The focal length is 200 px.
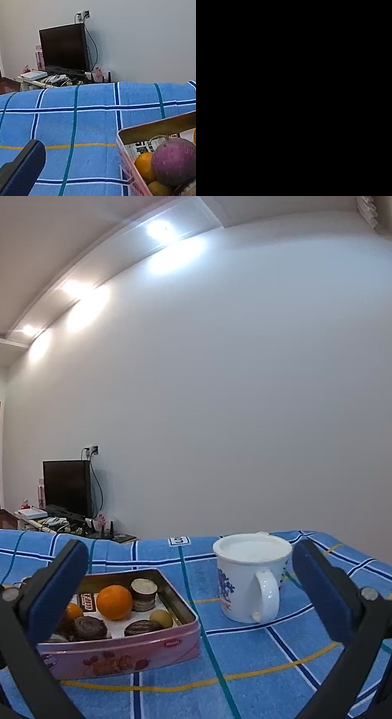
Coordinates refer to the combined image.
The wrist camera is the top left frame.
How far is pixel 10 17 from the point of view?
3.212 meters

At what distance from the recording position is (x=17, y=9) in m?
2.908

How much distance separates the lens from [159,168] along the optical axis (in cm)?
17.8

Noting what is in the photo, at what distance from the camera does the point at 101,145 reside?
0.310 metres

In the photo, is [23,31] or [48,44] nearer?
[48,44]

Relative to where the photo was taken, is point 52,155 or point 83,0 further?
point 83,0

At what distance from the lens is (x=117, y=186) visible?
0.227 m

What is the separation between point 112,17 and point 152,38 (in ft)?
1.396

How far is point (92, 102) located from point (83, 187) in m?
0.175

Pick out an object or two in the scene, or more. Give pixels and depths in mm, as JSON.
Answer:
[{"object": "large purple fruit", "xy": [176, 162], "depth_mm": 169}]

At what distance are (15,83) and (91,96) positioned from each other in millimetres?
3851

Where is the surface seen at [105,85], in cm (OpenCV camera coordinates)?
(1.4, -2.5, 39.5)

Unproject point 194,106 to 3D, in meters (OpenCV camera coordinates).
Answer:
(0.166, 0.017, 0.327)

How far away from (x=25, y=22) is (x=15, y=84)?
145.9 cm

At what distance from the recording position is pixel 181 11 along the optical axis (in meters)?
1.150

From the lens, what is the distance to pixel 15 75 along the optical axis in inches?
145.99

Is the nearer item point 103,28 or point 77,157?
point 77,157

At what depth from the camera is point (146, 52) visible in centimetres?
146.5
